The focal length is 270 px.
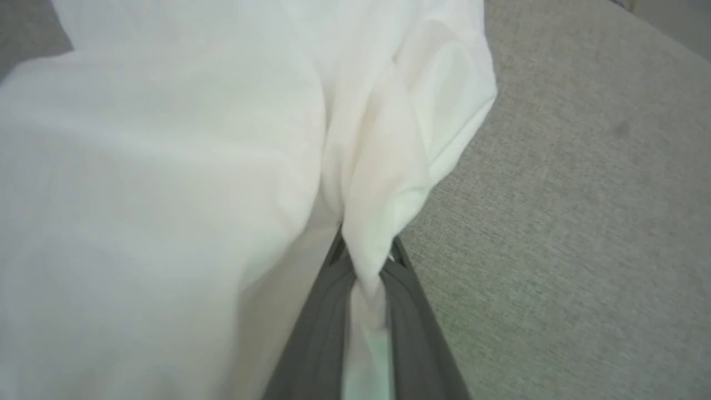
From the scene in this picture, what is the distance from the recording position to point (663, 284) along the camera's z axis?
0.108m
